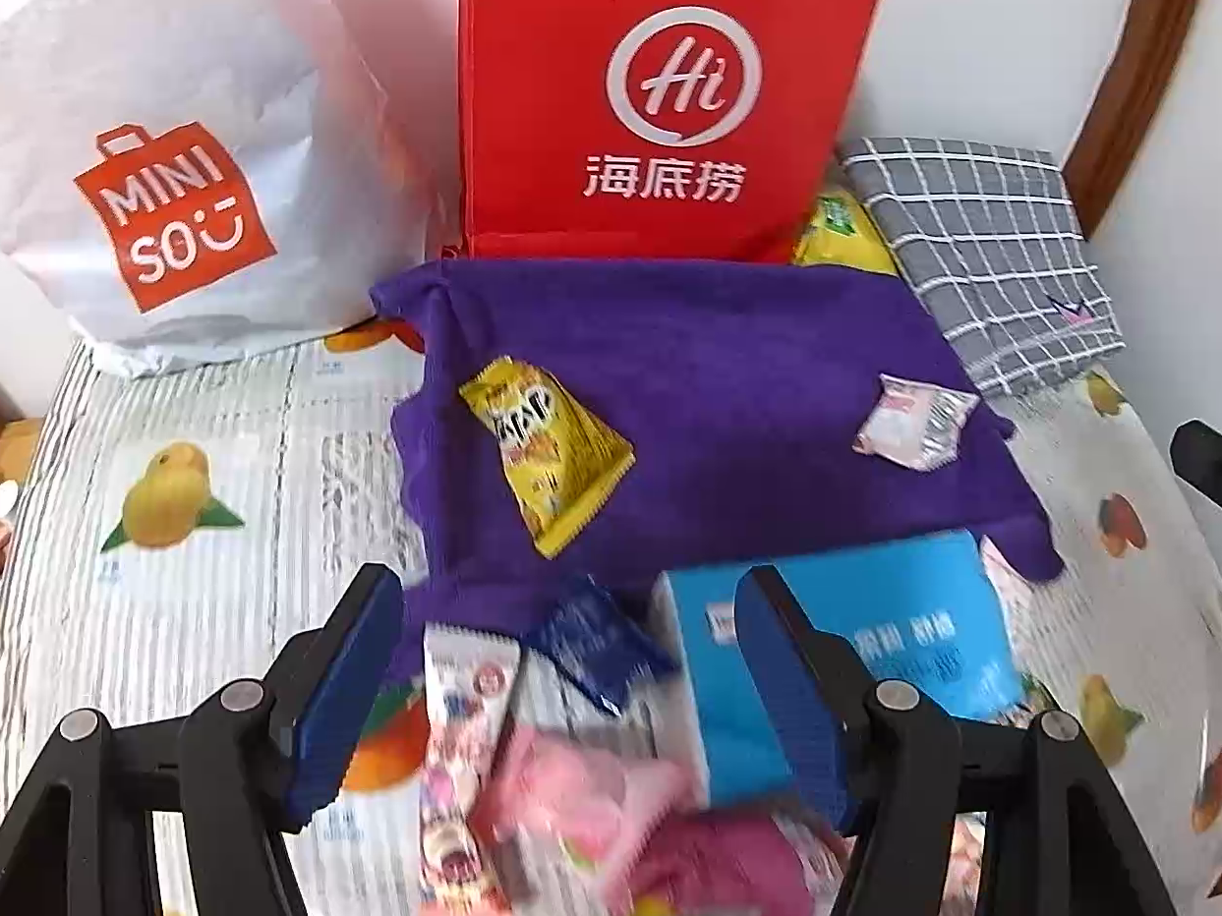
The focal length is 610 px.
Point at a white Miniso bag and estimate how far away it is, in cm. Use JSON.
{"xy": [172, 138], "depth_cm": 20.2}
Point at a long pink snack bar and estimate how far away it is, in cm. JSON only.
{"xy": [472, 670], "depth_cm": 22.0}
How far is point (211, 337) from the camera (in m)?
0.301
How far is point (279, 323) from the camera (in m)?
0.316
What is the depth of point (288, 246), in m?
0.269
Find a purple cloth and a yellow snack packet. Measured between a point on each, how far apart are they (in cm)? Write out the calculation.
Purple cloth: pixel (739, 377), depth ≈ 35.1 cm
Yellow snack packet: pixel (565, 462), depth ≈ 26.0 cm
Gap across the image ≈ 11.2 cm
Depth gap = 35.1 - 26.0 = 9.1 cm
Straight-line distance = √(gap across the image² + depth gap²) = √(11.2² + 9.1²) = 14.4 cm
